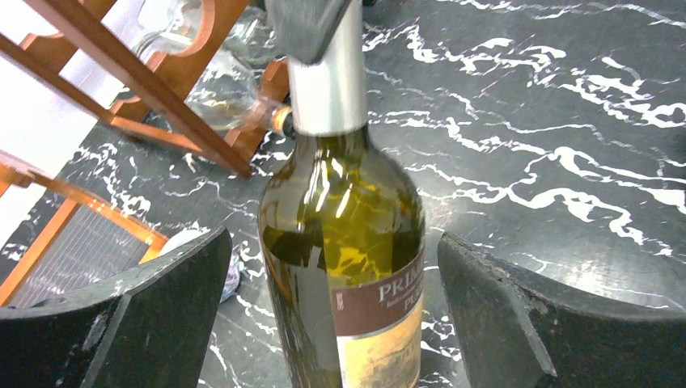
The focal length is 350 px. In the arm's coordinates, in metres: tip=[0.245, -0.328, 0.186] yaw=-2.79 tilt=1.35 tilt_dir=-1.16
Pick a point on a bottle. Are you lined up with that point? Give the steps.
Bottle: at (341, 213)
Going straight down, the gripper lands at: (331, 238)
Gap right in the picture ≈ 0.011 m
Gap up in the picture ≈ -0.001 m
Picture right, in the arm's axes = (cos(yaw), sin(yaw)) = (cos(-2.79), sin(-2.79)) = (-0.939, -0.344)
Picture up, in the arm's axes = (-sin(yaw), cos(yaw)) = (0.344, -0.939)
Move = gap right × picture right + gap up × picture up = 0.011 × (-0.939, -0.344) + (-0.001) × (0.344, -0.939) = (-0.011, -0.003) m
Goal = tip + move = (0.245, -0.328) + (-0.011, -0.003) = (0.234, -0.331) m
Length of the move = √((-0.011)² + (-0.003)²) = 0.011 m
Lined up (within 0.02 m)? 0.011 < 0.02, so yes
